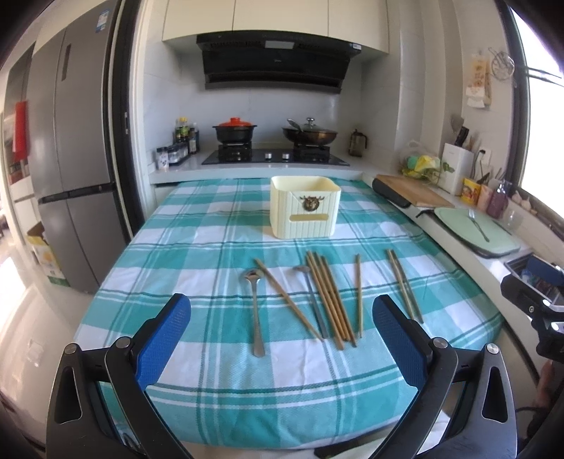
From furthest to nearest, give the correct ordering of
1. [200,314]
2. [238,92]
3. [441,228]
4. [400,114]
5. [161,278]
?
1. [238,92]
2. [400,114]
3. [441,228]
4. [161,278]
5. [200,314]

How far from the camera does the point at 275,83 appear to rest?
3.743 feet

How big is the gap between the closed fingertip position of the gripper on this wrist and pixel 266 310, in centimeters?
23.5

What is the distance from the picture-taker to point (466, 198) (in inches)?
30.47

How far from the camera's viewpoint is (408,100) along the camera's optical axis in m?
0.879

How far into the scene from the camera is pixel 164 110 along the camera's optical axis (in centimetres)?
95.6

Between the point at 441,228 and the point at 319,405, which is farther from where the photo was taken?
the point at 441,228

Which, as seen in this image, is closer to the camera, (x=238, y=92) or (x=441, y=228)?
(x=441, y=228)

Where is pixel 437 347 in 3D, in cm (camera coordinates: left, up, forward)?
(-6.2, -4.5, 6.0)

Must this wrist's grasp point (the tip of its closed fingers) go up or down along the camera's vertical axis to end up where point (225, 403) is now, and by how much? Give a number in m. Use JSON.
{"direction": "down", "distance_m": 0.172}

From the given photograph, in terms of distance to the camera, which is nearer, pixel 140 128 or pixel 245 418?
pixel 245 418

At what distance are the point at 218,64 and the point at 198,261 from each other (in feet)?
3.921

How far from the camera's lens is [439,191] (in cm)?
85.1

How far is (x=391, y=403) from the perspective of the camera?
0.635 ft

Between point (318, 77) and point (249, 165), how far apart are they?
0.786 meters

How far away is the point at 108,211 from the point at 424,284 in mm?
1301

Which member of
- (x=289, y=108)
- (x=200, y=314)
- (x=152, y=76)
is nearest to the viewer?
(x=200, y=314)

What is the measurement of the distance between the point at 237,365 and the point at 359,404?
0.171 meters

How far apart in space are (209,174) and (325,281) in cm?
73.8

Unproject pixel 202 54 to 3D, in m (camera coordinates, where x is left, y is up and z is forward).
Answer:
(0.449, 1.037, 0.880)

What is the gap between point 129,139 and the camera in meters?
0.705

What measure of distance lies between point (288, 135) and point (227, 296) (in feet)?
3.326

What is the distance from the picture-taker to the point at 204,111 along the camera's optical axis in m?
1.242

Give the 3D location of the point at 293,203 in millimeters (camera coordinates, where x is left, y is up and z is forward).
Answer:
(-31, 69, 493)

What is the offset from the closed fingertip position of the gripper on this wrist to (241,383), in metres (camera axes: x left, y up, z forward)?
(0.049, -0.156, 0.098)

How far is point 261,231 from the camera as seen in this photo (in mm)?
567

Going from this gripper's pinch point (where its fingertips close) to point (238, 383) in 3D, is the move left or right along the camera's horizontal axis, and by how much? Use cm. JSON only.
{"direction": "left", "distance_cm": 5.4}
